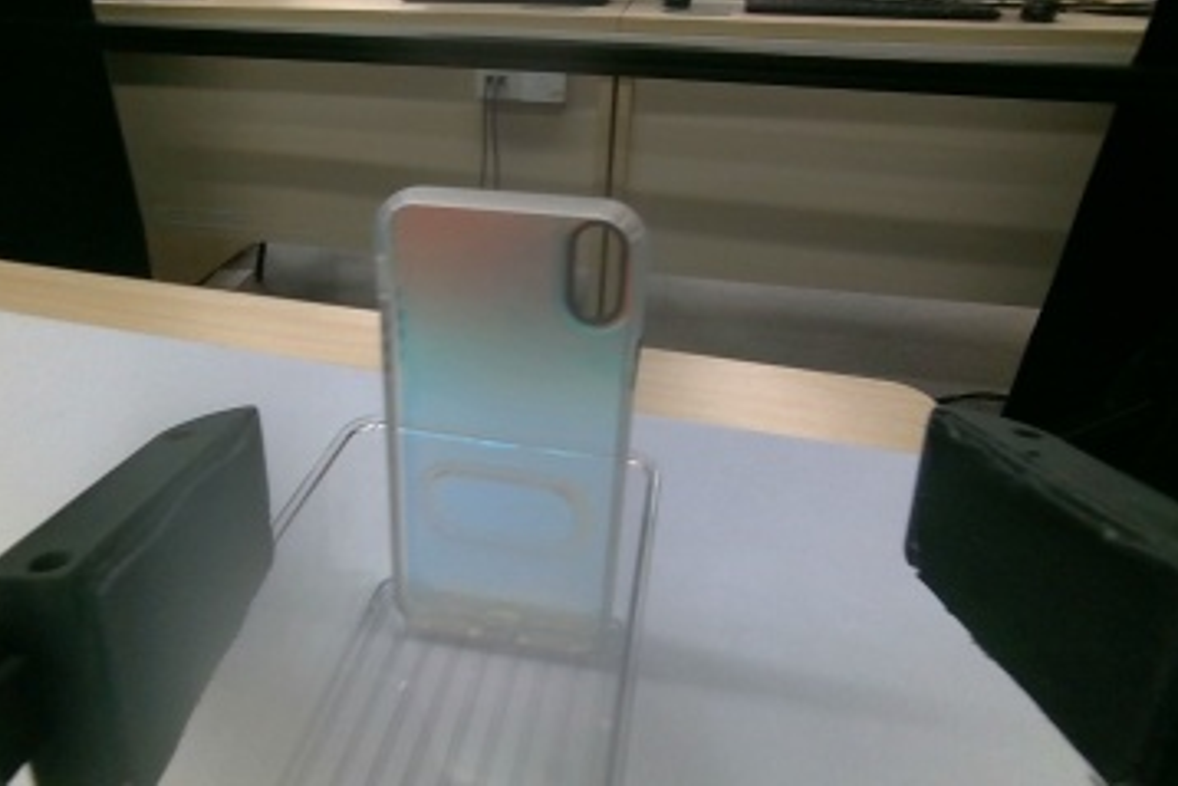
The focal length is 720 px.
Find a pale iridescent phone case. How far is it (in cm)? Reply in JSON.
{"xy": [508, 268], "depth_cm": 19.4}
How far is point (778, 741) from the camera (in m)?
0.217
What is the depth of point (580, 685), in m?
0.232
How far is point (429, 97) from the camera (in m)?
1.391
